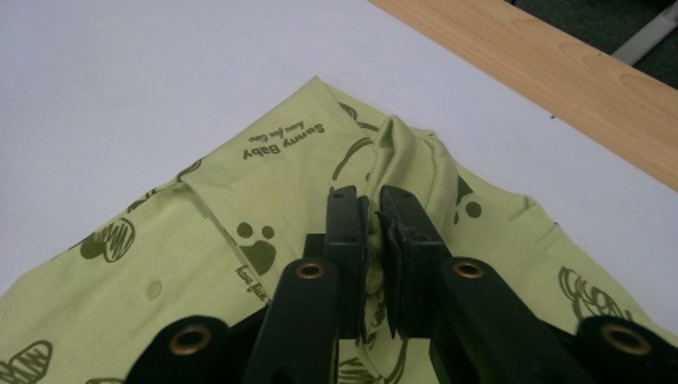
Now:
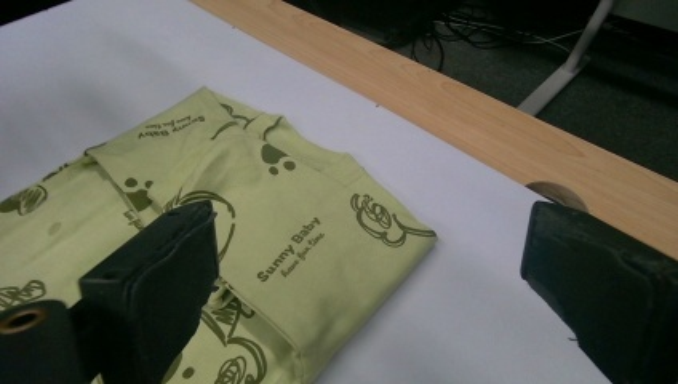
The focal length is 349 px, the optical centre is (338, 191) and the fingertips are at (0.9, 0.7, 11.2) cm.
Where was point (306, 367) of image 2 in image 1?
out of view
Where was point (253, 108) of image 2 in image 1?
[383, 112]
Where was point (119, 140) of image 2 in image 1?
[217, 159]
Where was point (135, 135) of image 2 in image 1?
[238, 152]
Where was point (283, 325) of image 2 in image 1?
out of view
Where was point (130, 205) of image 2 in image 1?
[244, 260]
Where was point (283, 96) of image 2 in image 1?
[422, 96]
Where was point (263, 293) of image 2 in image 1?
out of view
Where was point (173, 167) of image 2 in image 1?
[296, 206]
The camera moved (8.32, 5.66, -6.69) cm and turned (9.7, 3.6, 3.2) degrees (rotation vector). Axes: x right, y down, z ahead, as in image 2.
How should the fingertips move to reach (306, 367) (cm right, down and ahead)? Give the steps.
Same point in image 1: out of view, so can't triangulate
Depth by eye: about 16.4 cm
Right of the camera = (x - centre x) * depth / focal length = (306 - 338) * 16.4 / 349 = -1.5 cm
Down from the camera = (y - centre y) * depth / focal length = (367 - 191) * 16.4 / 349 = 8.3 cm
From the fingertips = (right, down, depth) - fingertips = (-1.5, 8.3, 16.4) - (0.9, 0.7, 11.2) = (-2.4, 7.6, 5.2) cm
Would closing now pinch that exact spot? no
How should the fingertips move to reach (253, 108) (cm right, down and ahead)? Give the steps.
Same point in image 1: (383, 112)
Lens distortion: small
Without the rotation = (383, 112) rotated by (-9.7, -3.6, -3.2) degrees = (357, 171)
Disparity in x = 357 - 253 = 104 px
Pixels from centre = 357 - 338 = 19 px
Depth = (focal length * move right - pixels from centre * move ahead) / disparity = (349 * 8.32 - 19 * (-6.69)) / 104 = (2903.68 - (-127.11)) / 104 = 3030.79 / 104 = 29.1 cm
Right of the camera = (x - centre x) * depth / focal length = (253 - 338) * 29.1 / 349 = -7.1 cm
Down from the camera = (y - centre y) * depth / focal length = (108 - 191) * 29.1 / 349 = -6.9 cm
From the fingertips = (right, down, depth) - fingertips = (-7.1, -6.9, 29.1) - (0.9, 0.7, 11.2) = (-8.0, -7.6, 17.9) cm
Would closing now pinch that exact spot? no
